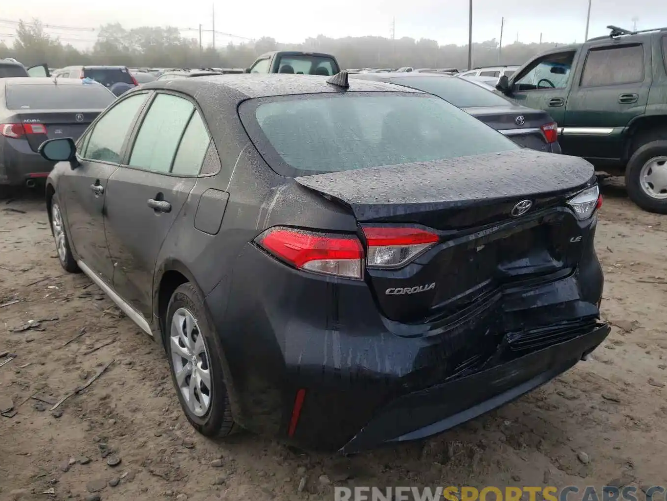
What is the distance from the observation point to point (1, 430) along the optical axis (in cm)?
282

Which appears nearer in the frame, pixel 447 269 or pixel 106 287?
pixel 447 269

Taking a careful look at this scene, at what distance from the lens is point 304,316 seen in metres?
1.99

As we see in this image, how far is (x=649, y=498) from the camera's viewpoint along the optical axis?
2287mm

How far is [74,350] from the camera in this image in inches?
141

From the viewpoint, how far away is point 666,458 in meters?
2.50

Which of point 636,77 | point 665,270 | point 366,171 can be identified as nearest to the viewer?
point 366,171

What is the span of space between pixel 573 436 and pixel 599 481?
30 centimetres

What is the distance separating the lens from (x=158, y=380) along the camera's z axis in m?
3.24

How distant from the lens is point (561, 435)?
2.67 meters

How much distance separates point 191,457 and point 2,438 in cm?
93

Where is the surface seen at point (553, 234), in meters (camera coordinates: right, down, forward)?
(0.90, -0.07, 2.37)

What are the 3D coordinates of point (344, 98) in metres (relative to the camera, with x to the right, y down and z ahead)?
(0.06, -0.75, 2.89)

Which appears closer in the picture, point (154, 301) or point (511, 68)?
point (154, 301)

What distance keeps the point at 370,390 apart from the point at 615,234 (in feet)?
15.4

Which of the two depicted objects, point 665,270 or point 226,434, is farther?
point 665,270

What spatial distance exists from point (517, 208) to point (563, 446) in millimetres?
1173

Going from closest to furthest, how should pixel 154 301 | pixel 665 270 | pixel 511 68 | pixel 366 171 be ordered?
pixel 366 171, pixel 154 301, pixel 665 270, pixel 511 68

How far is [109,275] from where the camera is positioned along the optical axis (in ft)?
11.8

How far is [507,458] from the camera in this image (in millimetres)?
2525

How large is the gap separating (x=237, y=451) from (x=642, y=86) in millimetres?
6200

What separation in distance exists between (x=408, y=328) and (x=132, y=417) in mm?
1617

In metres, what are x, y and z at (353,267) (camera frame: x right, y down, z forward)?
(0.07, 0.06, 1.94)
